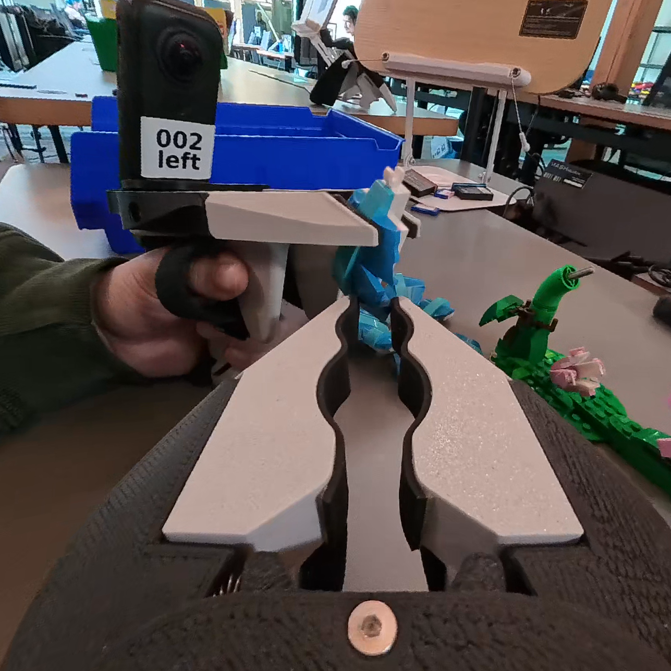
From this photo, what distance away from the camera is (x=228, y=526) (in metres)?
0.068

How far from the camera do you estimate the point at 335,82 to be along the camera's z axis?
2.586ft

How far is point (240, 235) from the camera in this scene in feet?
0.494

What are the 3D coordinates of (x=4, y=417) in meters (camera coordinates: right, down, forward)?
(-0.156, 0.039, 0.218)

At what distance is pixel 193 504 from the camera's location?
7.2 centimetres

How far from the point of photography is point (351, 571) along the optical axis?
0.551ft

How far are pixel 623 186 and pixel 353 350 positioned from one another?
478mm

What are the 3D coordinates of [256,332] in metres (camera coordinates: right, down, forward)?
(-0.030, -0.001, 0.174)

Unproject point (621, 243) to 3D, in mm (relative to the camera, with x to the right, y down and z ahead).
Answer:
(370, -118, 504)

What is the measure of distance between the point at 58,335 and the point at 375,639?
0.207m

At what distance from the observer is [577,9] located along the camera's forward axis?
47.1 cm

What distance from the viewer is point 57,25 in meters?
3.234

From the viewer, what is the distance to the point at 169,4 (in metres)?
0.198

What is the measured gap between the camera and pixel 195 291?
177 mm

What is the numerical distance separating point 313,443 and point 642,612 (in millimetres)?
55
